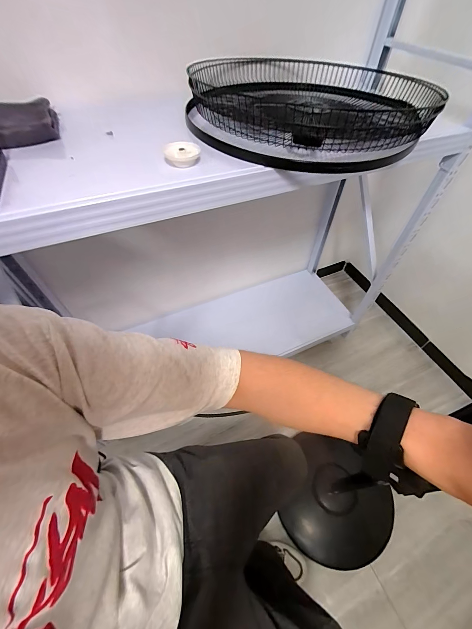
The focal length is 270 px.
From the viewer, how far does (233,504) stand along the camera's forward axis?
520 mm

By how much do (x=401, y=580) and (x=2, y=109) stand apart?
1.562 m

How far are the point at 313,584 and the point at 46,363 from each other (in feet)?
3.362

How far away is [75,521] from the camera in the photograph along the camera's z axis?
9.87 inches

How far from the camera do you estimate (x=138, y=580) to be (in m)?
0.348

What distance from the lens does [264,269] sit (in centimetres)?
126.4

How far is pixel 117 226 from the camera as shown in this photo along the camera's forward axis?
0.432 metres

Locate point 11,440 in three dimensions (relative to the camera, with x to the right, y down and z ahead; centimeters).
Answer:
(-16.0, 8.9, 20.0)

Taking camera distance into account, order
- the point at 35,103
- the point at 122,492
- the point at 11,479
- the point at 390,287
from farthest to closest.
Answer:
1. the point at 390,287
2. the point at 35,103
3. the point at 122,492
4. the point at 11,479

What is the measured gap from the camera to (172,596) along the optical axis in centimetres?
36.9

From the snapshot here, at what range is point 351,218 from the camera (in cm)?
129.9

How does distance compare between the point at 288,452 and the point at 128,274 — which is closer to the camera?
the point at 288,452

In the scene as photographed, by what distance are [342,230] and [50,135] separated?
1.232 meters

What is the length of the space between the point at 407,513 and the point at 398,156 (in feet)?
3.686

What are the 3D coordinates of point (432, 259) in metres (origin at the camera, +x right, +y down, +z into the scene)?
(0.908, -0.256, 1.190)

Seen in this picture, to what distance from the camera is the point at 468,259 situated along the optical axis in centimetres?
108.9

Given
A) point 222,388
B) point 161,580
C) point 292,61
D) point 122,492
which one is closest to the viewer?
point 222,388

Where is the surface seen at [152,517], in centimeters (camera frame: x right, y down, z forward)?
(-12.9, 31.5, 42.3)

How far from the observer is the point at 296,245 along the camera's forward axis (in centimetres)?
119.6

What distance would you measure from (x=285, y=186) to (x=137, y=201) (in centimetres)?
26.4

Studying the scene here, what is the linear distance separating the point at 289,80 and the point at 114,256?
78.1 centimetres

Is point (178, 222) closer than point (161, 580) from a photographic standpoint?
No
